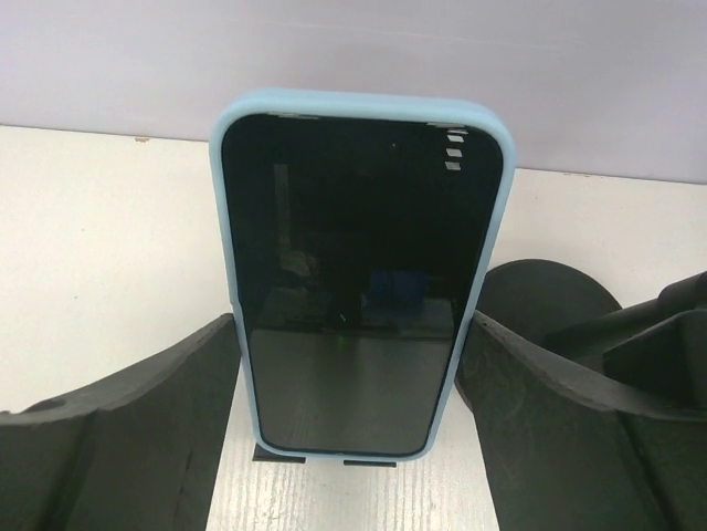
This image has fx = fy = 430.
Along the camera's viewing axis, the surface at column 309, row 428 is 17.1 centimeters out.
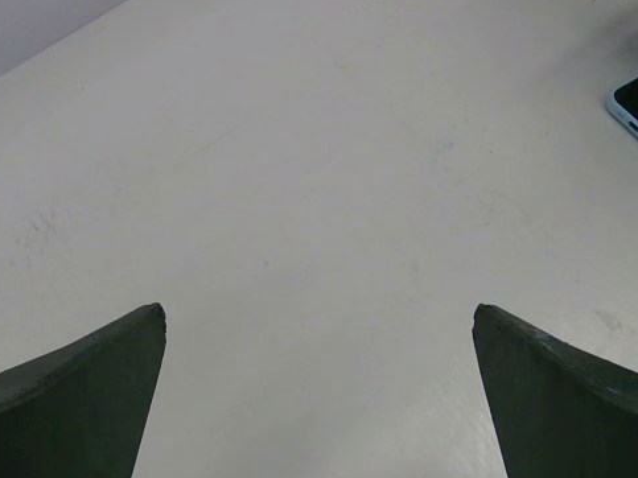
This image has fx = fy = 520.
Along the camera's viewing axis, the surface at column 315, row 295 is 40.2 centimeters out.
